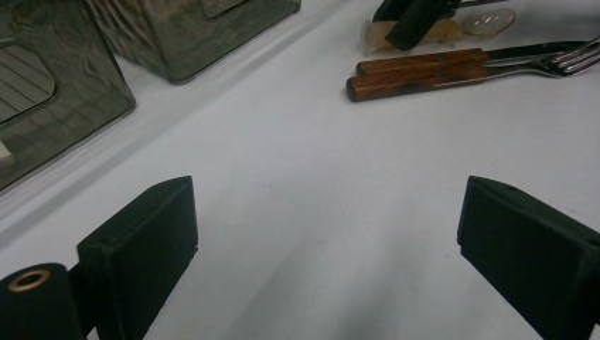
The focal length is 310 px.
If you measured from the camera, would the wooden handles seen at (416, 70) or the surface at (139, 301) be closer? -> The surface at (139, 301).
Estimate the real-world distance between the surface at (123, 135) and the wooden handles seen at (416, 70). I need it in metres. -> 0.190 m.
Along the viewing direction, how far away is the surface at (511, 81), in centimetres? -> 21.5 cm.
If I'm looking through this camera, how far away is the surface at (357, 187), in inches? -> 6.2 in.
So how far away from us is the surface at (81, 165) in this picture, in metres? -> 0.166 m.
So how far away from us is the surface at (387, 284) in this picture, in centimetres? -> 12.7 cm.
